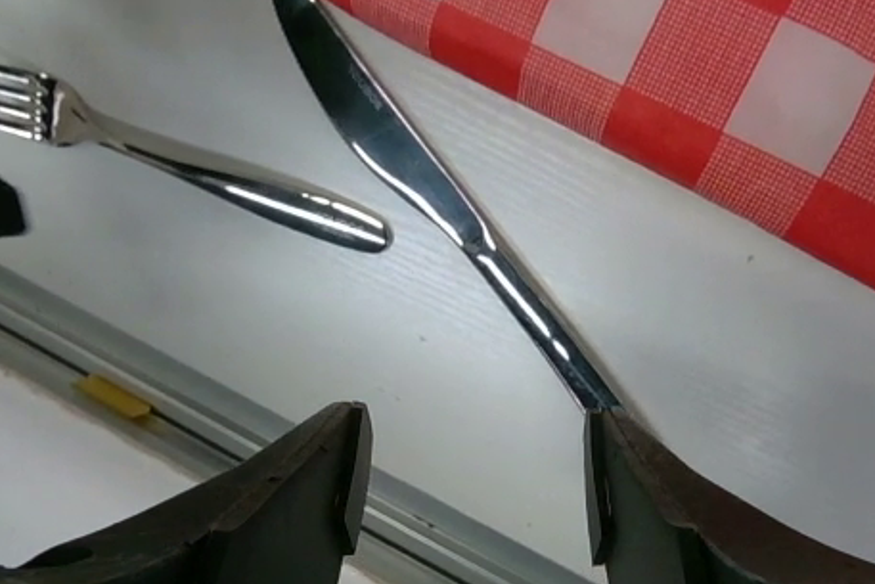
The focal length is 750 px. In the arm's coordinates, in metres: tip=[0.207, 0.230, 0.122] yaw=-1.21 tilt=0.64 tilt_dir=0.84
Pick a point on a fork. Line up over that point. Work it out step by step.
Fork: pixel (33, 106)
Where the gripper would land: (593, 290)
Offset right in the image ≈ -0.220 m
Offset up in the image ≈ 0.056 m
Image right, in the arm's axes = (cos(yaw), sin(yaw)) = (cos(-1.21), sin(-1.21)) = (0.353, -0.936)
Image up, in the arm's axes = (-sin(yaw), cos(yaw)) = (0.936, 0.353)
Move = offset right · image right + offset up · image up = -0.220 · (0.353, -0.936) + 0.056 · (0.936, 0.353) = (-0.025, 0.226) m
Goal = tip + move = (0.207, 0.230) + (-0.025, 0.226) = (0.182, 0.456) m
Distance to move = √((-0.025)² + 0.226²) = 0.227 m
Lined up to begin with (within 0.02 m)? 0.227 ≥ 0.02, so no
